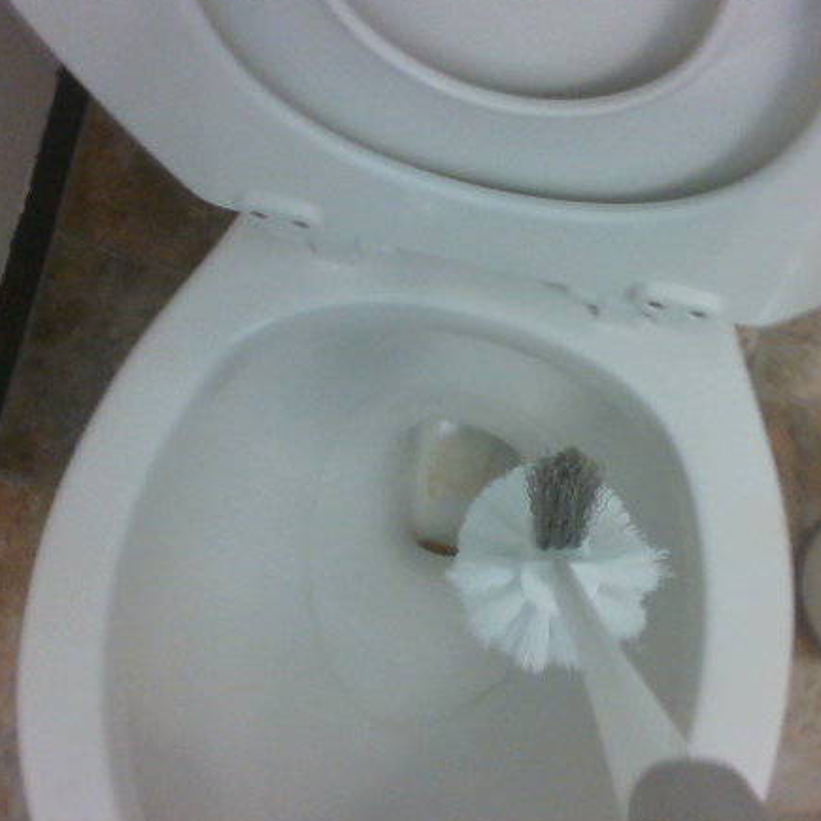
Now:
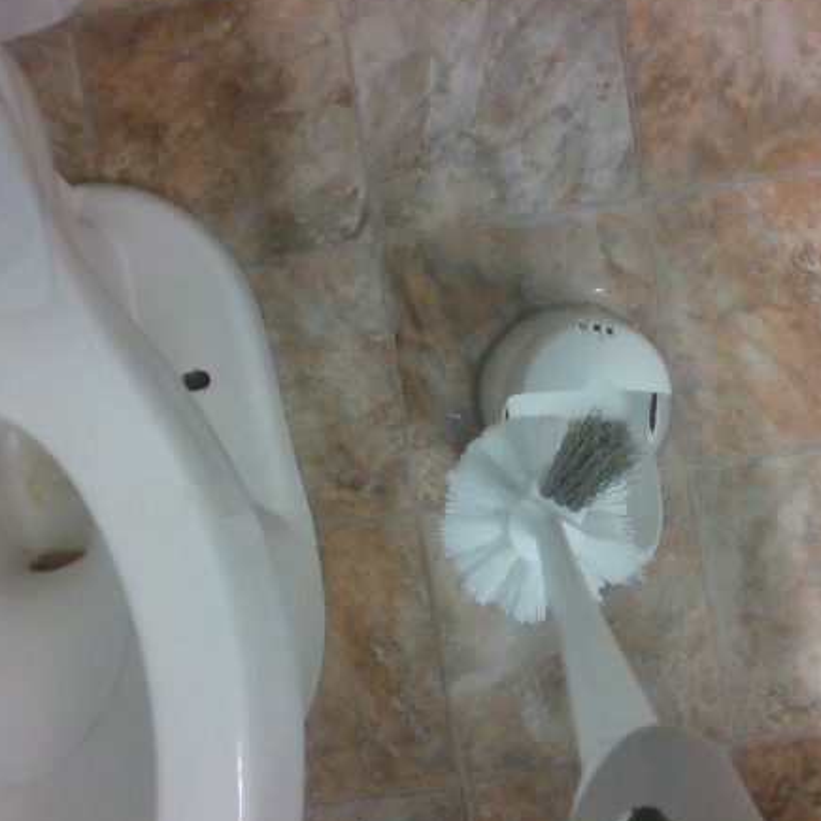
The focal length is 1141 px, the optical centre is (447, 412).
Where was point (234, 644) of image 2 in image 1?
[781, 655]
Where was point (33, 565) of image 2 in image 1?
[420, 543]
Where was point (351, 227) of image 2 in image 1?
hidden
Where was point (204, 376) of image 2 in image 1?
hidden
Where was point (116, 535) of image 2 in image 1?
[710, 527]
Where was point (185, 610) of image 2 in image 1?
[750, 611]
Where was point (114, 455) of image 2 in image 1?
[729, 463]
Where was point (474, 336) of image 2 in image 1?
[812, 503]
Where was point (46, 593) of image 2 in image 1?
[439, 574]
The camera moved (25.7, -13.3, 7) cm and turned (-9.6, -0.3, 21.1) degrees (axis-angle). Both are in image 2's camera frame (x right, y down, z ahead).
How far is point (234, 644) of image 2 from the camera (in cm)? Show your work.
Same point in image 1: (781, 655)
Lens distortion: small
Without the rotation = (781, 655) rotated by (9.6, 0.3, -21.1) degrees = (813, 330)
Parallax in x = 813 − 234 = 579 px
Pixels from centre = 813 − 447 = 366 px
Depth = (focal length × move right − pixels from centre × move ahead) ÷ parallax = (1141 × 25.7 − 366 × 7) ÷ 579 = (29323.7 − 2562) ÷ 579 = 26761.7 ÷ 579 = 46.2 cm
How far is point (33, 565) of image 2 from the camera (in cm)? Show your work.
Same point in image 1: (420, 543)
Lens distortion: small
Without the rotation = (420, 543) rotated by (9.6, 0.3, -21.1) degrees = (440, 355)
Parallax in x = 440 − 33 = 407 px
Pixels from centre = 440 − 447 = -7 px
Depth = (focal length × move right − pixels from centre × move ahead) ÷ parallax = (1141 × 25.7 − (-7) × 7) ÷ 407 = (29323.7 − (-49)) ÷ 407 = 29372.7 ÷ 407 = 72.2 cm
